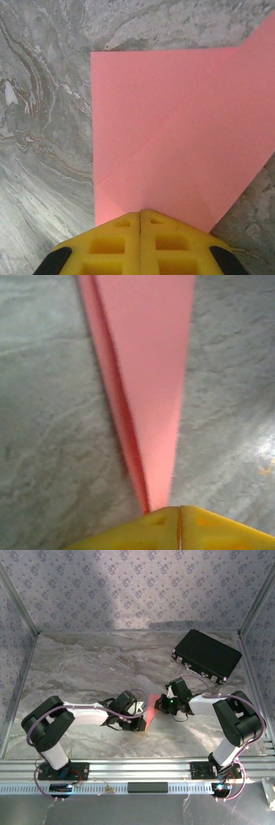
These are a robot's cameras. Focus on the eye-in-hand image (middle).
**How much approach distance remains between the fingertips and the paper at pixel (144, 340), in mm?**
15

